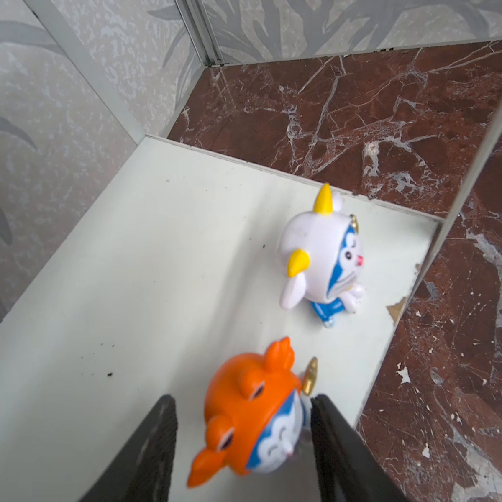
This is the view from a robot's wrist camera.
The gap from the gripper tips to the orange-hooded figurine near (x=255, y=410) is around 26 mm.
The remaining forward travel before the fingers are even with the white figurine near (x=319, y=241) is 15 mm.
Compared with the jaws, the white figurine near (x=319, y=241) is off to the right.
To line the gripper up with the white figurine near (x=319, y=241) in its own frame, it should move 24 mm to the right and 52 mm up.
